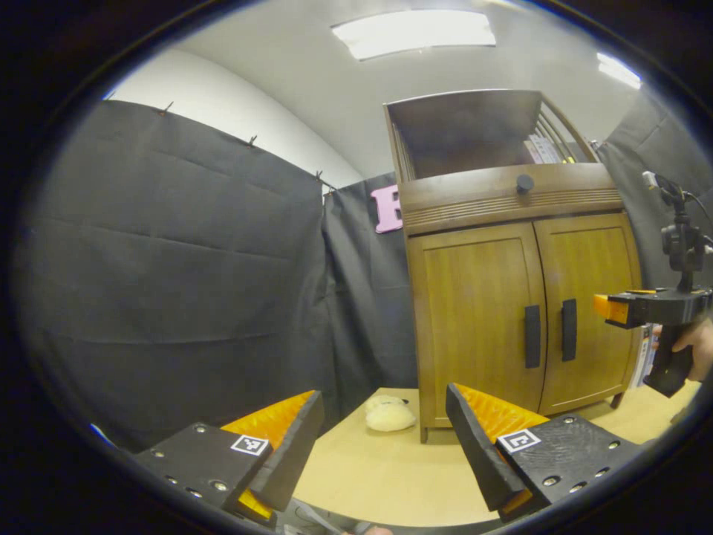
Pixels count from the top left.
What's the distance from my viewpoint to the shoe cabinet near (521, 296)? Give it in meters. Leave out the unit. 0.365
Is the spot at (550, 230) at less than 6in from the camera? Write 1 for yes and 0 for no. 0
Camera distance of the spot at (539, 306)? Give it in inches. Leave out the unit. 13.4
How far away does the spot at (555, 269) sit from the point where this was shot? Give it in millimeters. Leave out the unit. 327
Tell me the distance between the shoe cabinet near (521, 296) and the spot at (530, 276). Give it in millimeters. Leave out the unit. 47
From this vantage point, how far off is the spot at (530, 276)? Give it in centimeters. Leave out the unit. 35.8
